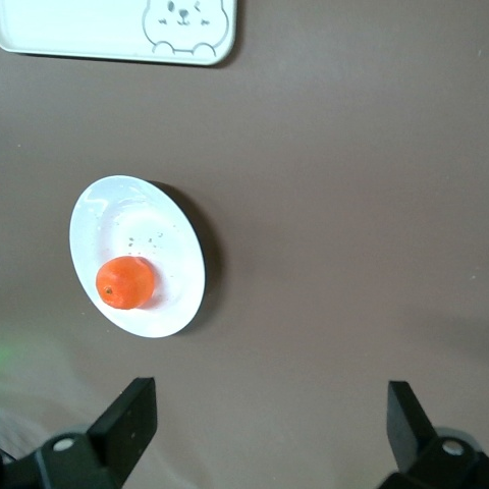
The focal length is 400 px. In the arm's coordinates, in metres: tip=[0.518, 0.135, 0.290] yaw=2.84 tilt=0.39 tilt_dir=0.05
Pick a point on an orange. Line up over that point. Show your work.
Orange: pixel (125, 280)
Where the gripper would land: (385, 238)
Offset right in the picture ≈ -0.319 m
Offset up in the picture ≈ -0.065 m
Picture right, in the arm's axes = (cos(yaw), sin(yaw)) = (cos(2.84), sin(2.84)) = (-0.955, 0.297)
Picture up, in the arm's axes = (-sin(yaw), cos(yaw)) = (-0.297, -0.955)
Move = offset right × picture right + offset up × picture up = -0.319 × (-0.955, 0.297) + (-0.065) × (-0.297, -0.955) = (0.324, -0.033) m
Target = tip + move = (0.518, 0.135) + (0.324, -0.033) = (0.842, 0.102) m
Length of the move = √(0.324² + (-0.033)²) = 0.326 m
Lined up already (within 0.02 m)? 0.326 ≥ 0.02, so no
